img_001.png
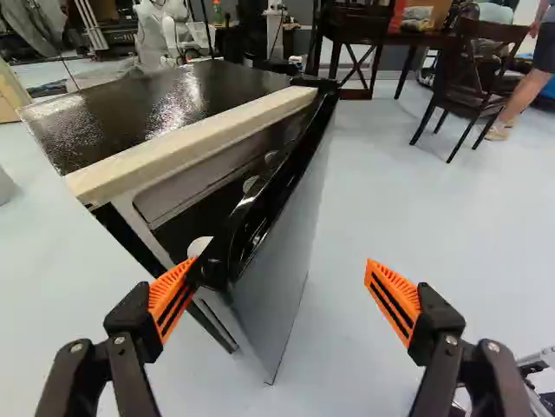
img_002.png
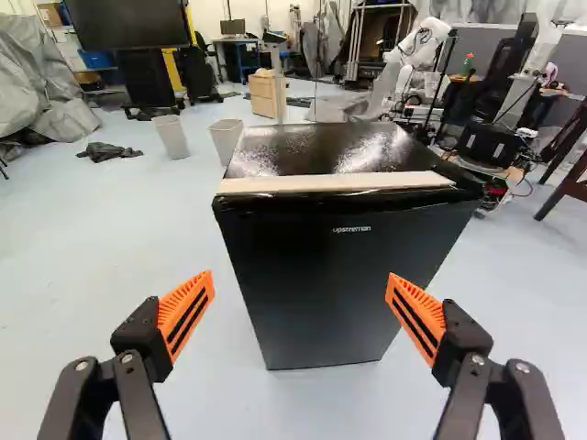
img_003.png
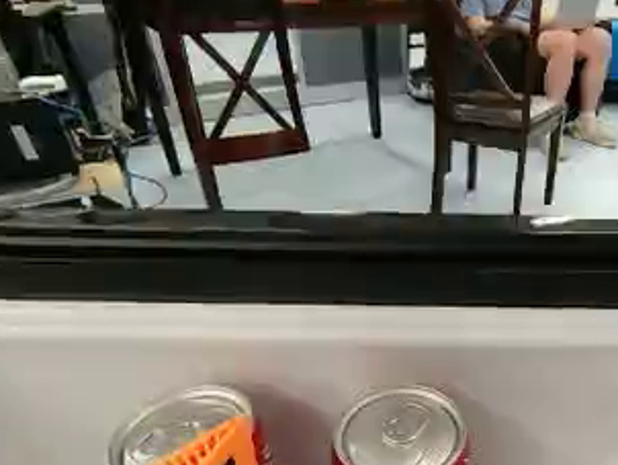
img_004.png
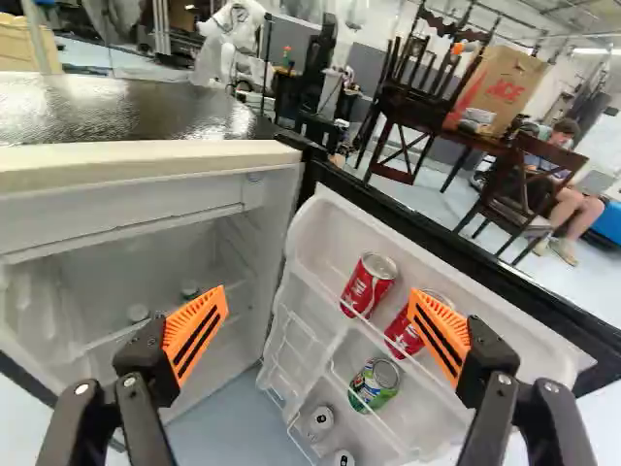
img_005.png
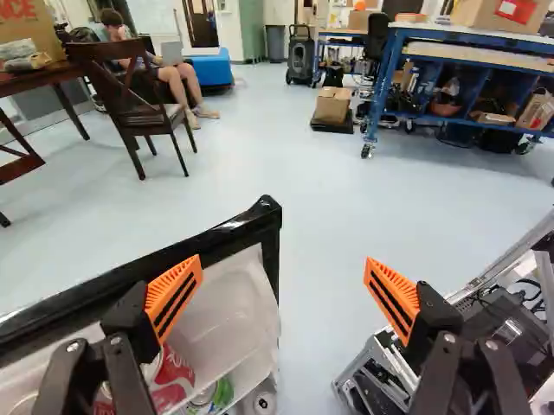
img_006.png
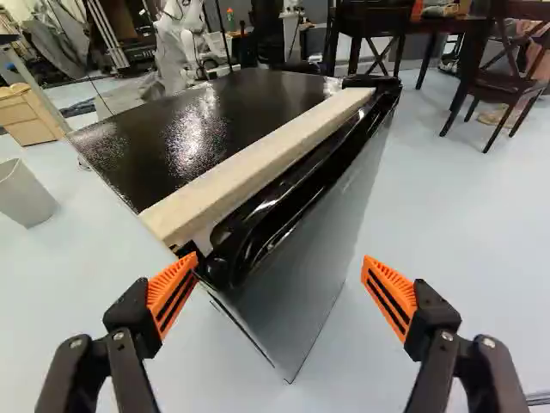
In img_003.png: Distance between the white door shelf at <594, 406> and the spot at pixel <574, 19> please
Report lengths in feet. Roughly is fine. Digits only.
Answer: 10
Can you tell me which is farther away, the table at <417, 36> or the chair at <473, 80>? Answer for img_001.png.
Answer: table
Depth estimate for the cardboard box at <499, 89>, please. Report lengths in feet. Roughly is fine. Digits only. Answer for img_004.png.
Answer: 6
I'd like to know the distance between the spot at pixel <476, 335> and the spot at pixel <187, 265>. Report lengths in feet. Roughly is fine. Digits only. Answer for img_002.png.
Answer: 4
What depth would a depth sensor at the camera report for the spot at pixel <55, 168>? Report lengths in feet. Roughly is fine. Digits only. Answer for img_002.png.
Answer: 7
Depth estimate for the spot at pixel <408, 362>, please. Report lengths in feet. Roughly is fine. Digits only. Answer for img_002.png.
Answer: 3
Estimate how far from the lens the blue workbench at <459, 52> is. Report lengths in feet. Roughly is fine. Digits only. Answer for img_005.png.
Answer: 5
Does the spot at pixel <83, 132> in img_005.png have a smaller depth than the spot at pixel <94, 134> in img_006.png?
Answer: no
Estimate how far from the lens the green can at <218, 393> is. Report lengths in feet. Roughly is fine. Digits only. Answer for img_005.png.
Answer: 1
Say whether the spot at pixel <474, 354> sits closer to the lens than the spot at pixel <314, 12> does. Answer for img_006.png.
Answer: yes
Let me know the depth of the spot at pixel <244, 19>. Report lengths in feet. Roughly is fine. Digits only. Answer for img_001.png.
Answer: 7
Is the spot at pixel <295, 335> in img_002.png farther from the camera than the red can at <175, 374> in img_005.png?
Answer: yes
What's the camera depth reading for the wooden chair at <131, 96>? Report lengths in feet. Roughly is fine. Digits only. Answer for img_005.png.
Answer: 4
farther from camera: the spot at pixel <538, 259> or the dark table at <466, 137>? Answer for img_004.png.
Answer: spot at pixel <538, 259>
